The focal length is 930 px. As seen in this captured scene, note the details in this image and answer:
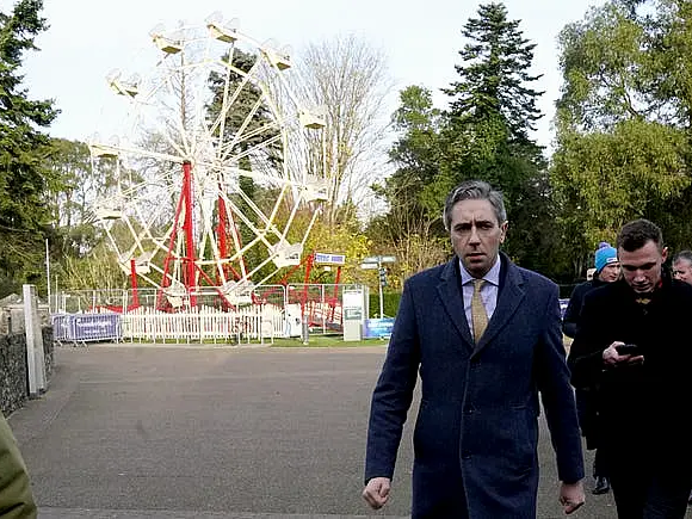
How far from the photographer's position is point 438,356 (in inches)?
137

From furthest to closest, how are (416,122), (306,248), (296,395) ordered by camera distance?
(416,122), (306,248), (296,395)

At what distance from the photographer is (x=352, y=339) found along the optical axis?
31.4 meters

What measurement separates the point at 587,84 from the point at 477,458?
120 feet

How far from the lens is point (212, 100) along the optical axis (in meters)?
50.8

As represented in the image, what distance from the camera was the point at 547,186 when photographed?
54326mm

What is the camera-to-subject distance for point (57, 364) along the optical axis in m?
21.7

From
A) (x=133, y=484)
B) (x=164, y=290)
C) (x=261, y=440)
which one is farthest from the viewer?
(x=164, y=290)

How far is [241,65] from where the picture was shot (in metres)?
48.9

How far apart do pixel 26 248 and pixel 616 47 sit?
26431 millimetres

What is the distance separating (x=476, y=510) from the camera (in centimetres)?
331

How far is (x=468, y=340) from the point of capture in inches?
134

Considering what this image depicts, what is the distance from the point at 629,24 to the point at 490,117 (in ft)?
60.5

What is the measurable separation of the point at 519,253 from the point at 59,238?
24875 millimetres

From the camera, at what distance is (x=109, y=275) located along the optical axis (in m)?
47.1

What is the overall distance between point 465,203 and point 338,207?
42512 millimetres

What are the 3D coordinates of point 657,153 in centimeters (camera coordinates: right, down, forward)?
(1187, -404, 3558)

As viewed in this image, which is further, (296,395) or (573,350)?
(296,395)

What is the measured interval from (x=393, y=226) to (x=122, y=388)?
3519 centimetres

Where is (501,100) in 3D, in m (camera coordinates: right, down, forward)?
(9.44, -9.62, 56.62)

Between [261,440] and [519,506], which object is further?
[261,440]

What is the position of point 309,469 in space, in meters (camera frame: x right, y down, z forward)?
(-0.33, 1.93, 8.55)

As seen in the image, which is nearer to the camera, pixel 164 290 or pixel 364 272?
pixel 164 290
